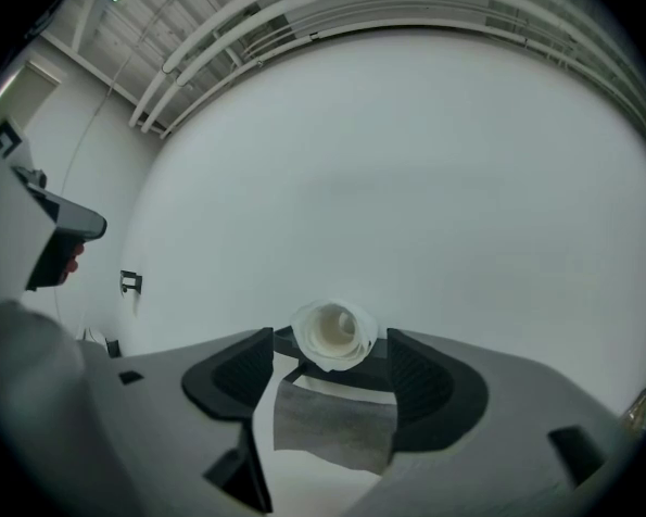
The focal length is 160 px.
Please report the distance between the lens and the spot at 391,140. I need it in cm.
27.2 cm

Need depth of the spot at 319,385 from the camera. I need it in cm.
23.6 cm

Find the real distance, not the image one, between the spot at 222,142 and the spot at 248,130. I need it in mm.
150 mm

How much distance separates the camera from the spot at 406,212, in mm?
241 mm

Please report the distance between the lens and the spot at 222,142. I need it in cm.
50.8 cm

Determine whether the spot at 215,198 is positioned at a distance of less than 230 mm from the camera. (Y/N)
N

